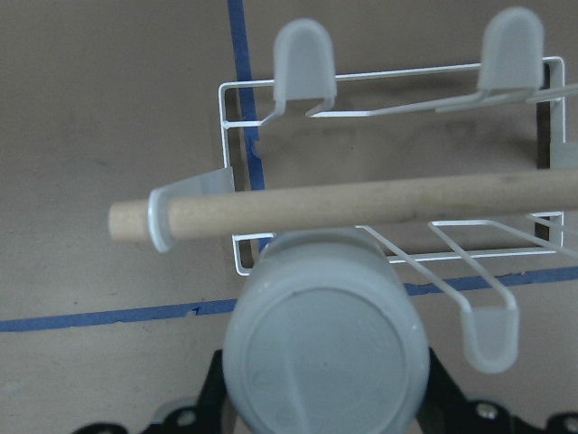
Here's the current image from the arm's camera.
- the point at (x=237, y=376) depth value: 12.8 cm
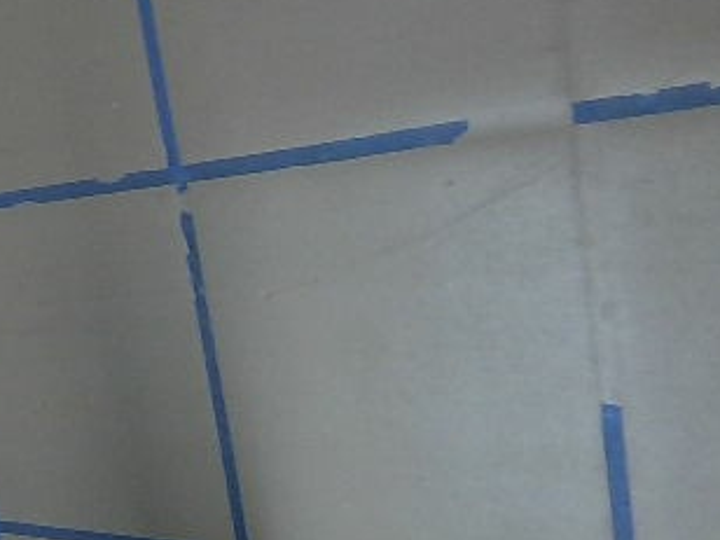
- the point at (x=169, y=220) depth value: 64.0 cm
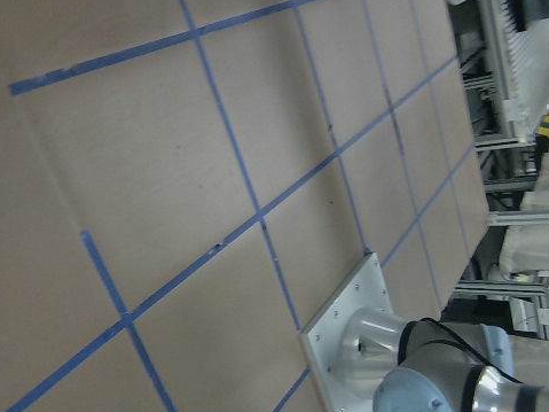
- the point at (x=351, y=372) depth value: 79.2 cm
